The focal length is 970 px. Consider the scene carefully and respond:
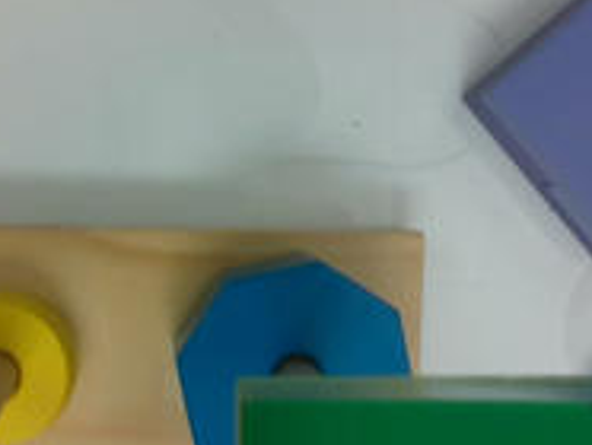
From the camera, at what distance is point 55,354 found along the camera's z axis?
0.295 meters

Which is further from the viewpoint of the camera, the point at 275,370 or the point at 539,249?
the point at 539,249

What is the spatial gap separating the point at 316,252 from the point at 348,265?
11 millimetres

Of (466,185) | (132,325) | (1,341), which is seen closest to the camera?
(1,341)

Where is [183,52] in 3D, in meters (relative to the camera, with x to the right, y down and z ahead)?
(-0.038, -0.058, 0.330)

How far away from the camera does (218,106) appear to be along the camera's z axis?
0.333m

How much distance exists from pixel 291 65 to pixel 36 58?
0.086m

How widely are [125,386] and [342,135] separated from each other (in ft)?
0.371

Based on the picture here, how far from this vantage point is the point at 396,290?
33.1 cm

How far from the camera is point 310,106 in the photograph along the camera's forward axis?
338 millimetres

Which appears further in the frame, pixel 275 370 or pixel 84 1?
pixel 84 1

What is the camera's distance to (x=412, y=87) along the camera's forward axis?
343 mm

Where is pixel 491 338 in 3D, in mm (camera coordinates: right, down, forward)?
(69, 41, 353)

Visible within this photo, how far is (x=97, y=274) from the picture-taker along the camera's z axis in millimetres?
313

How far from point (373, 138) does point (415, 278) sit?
51mm

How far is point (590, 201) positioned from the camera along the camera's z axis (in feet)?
1.072

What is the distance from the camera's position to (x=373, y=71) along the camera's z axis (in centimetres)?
34.0

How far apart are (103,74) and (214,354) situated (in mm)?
104

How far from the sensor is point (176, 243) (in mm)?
316

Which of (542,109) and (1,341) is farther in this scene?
(542,109)

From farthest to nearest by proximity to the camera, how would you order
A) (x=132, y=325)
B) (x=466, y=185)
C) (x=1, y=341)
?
(x=466, y=185), (x=132, y=325), (x=1, y=341)

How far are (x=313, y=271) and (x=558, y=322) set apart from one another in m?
0.109

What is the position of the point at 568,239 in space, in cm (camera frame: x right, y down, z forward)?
(9.5, 0.6, 35.5)
